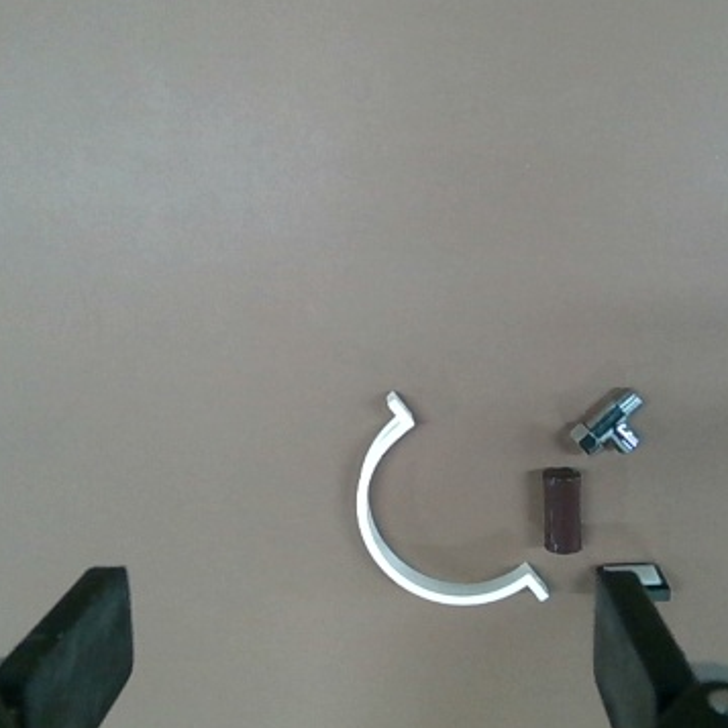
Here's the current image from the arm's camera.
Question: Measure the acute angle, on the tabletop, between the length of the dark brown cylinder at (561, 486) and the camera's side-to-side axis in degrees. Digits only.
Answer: 89

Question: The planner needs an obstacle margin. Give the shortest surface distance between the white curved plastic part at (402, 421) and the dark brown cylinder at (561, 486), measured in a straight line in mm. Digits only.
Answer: 20

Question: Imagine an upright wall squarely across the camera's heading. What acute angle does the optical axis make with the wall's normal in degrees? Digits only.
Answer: 79

